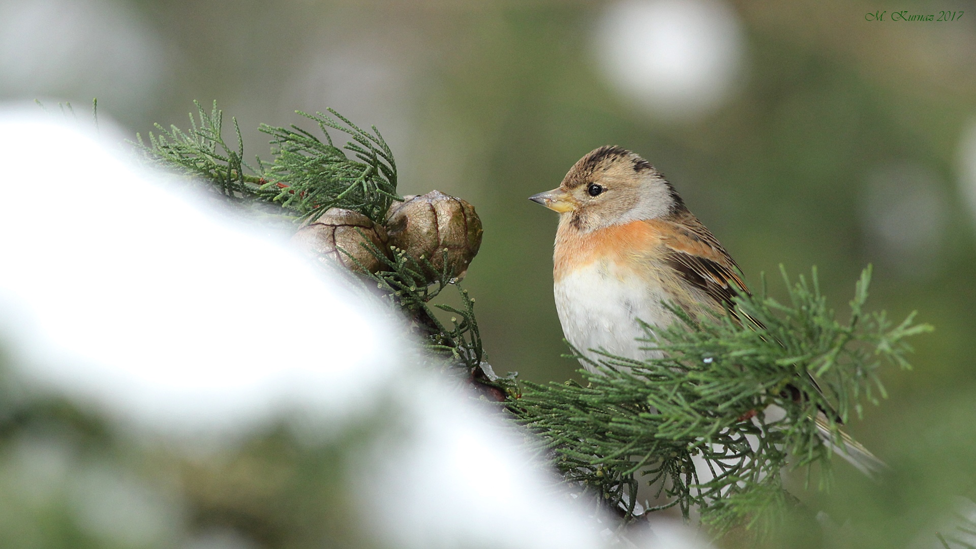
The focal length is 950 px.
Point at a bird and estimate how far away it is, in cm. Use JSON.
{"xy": [640, 266], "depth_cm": 31.1}
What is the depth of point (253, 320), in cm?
25.3
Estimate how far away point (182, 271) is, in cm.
26.5
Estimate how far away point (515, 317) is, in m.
0.460
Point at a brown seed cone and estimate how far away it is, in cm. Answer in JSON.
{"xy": [436, 232], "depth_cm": 26.1}
